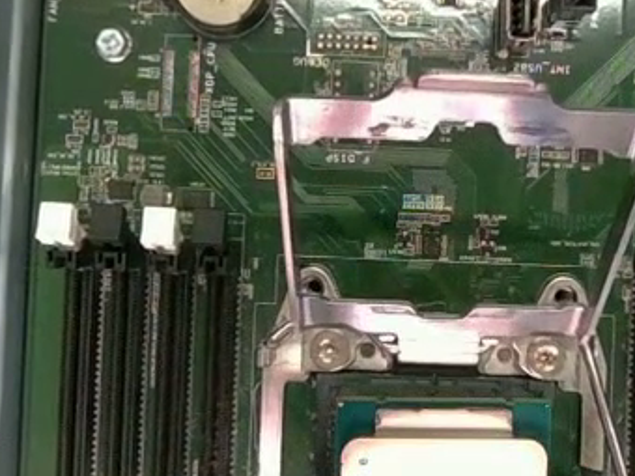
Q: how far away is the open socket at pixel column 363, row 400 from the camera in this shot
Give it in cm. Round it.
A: roughly 16 centimetres
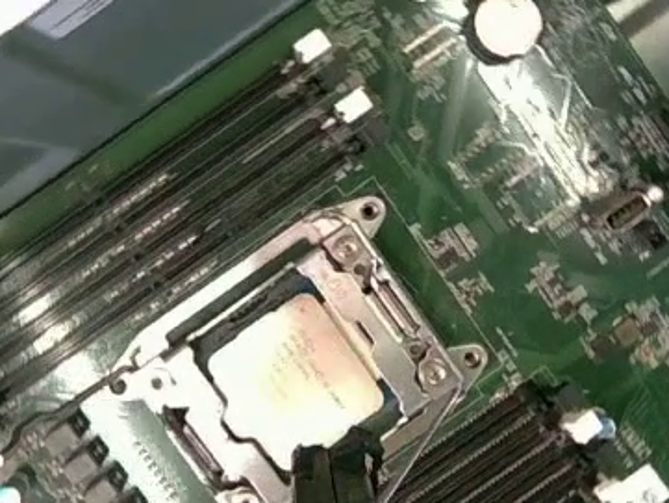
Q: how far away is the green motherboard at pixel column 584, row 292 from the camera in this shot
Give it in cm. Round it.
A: roughly 24 centimetres
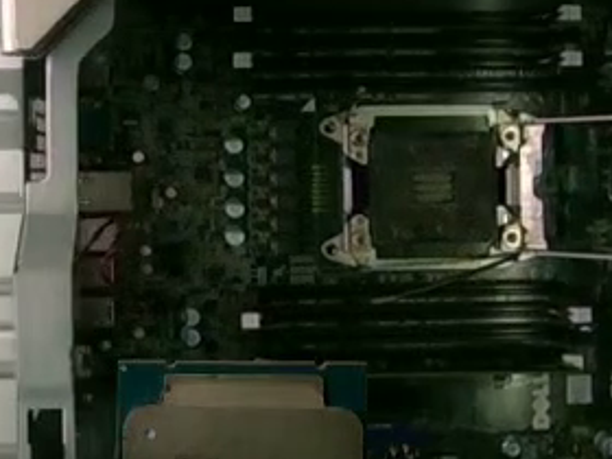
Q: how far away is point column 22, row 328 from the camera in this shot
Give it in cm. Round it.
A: roughly 24 centimetres
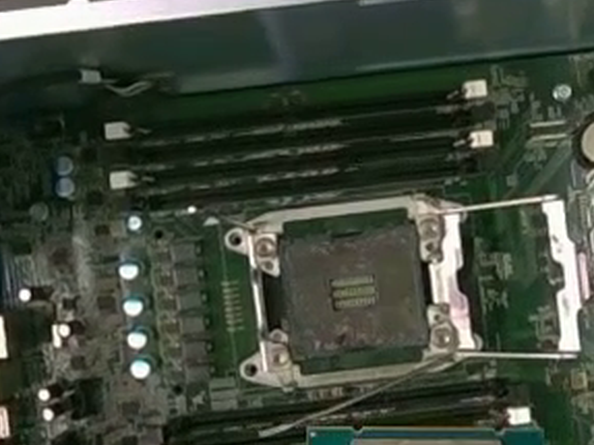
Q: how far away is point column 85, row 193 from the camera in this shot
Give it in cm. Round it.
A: roughly 36 centimetres
